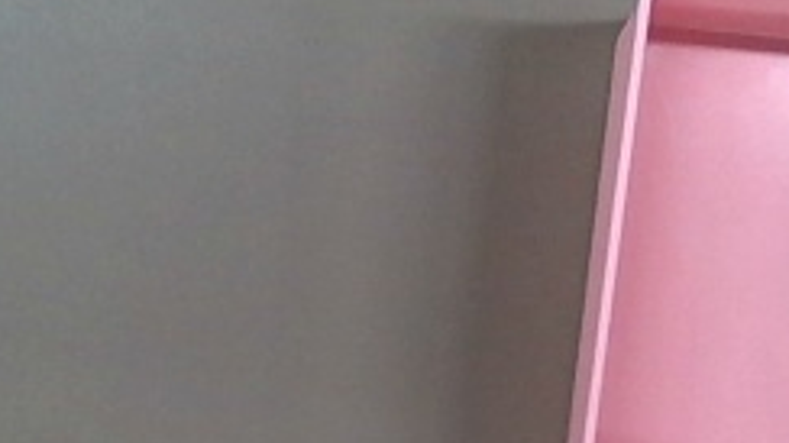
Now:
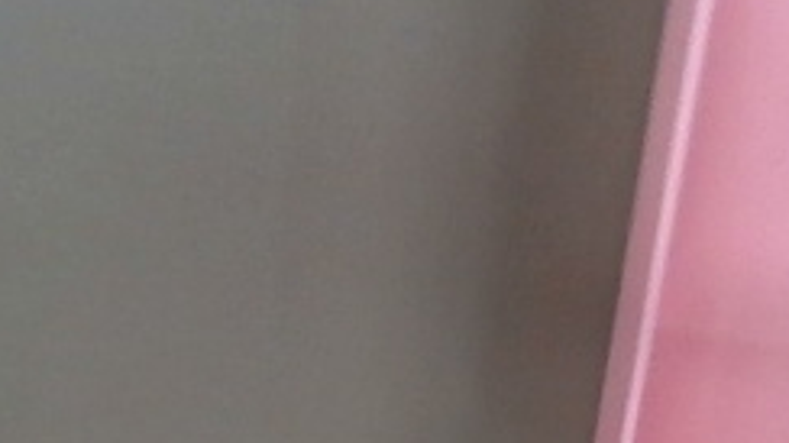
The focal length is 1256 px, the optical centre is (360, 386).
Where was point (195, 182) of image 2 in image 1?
[195, 312]
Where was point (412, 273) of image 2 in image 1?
[387, 390]
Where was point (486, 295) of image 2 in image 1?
[453, 409]
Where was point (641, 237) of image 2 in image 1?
[586, 351]
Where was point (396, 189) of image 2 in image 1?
[371, 316]
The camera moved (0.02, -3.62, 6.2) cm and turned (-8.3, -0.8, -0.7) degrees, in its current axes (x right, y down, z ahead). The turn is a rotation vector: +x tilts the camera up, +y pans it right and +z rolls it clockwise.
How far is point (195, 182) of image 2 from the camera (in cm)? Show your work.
In image 1: (195, 312)
Lens distortion: small
Corrected for the turn = (195, 312) rotated by (8.3, 0.8, 0.7) degrees = (212, 125)
Parallax in y = 125 − 182 = -57 px
Pixels from centre = 125 − 386 = -261 px
Depth = (focal length × move down − pixels from centre × move ahead) / parallax = (1256 × (-3.62) − (-261) × 6.2) / (-57) = (-4546.72 − (-1618.2)) / (-57) = -2928.52 / (-57) = 51.4 cm
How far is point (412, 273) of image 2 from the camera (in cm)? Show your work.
In image 1: (387, 390)
Lens distortion: small
Corrected for the turn = (387, 390) rotated by (8.3, 0.8, 0.7) degrees = (406, 207)
Parallax in y = 207 − 273 = -66 px
Pixels from centre = 207 − 386 = -179 px
Depth = (focal length × move down − pixels from centre × move ahead) / parallax = (1256 × (-3.62) − (-179) × 6.2) / (-66) = (-4546.72 − (-1109.8)) / (-66) = -3436.92 / (-66) = 52.1 cm
